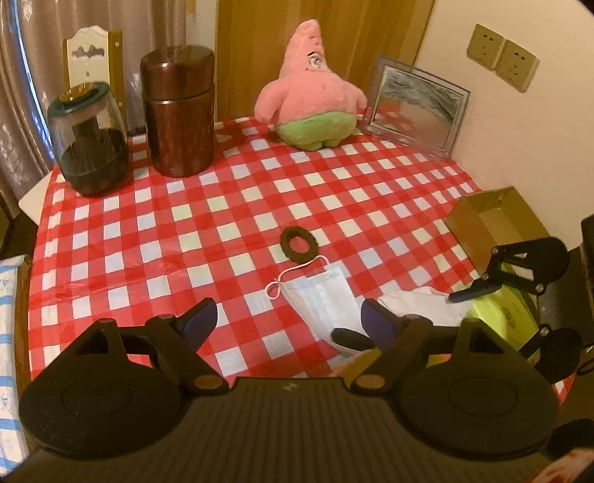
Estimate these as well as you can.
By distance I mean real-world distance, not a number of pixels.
The vector from the spot at pixel (417, 57) to the spot at pixel (304, 279) has a length of 64.8 cm.
Looking through the camera, the spot at pixel (281, 367) is about 27.1 cm away.
The distance between the camera and the spot at pixel (399, 21) comes out to 45.9 cm.
The spot at pixel (399, 21) and the spot at pixel (281, 367) are 71.0 cm apart.
